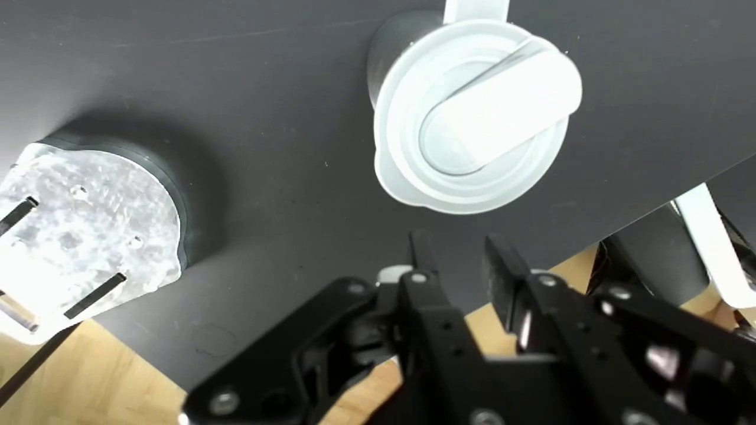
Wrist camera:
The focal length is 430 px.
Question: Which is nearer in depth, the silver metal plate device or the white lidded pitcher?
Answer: white lidded pitcher

